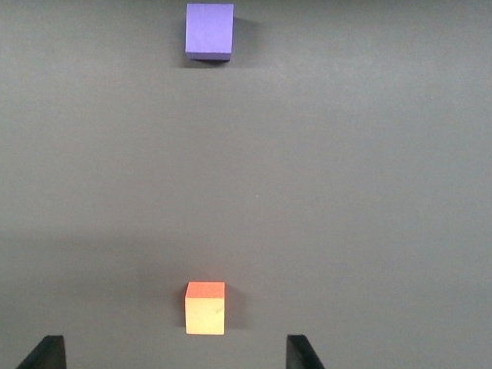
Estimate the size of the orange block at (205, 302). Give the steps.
Physical size ≈ 8.2 cm
Opposite edges: (205, 282), (205, 334)
Apparent size = 334 − 282 = 52 px
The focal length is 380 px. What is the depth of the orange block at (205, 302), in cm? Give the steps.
Distance from the camera = focal length × physical size ÷ apparent size = 380 × 8.2 ÷ 52 = 59.9 cm
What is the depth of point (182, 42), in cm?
55.5
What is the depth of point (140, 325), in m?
0.669
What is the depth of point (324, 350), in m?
0.650
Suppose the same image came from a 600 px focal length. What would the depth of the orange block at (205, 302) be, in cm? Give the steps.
Distance from the camera = focal length × physical size ÷ apparent size = 600 × 8.2 ÷ 52 = 94.6 cm
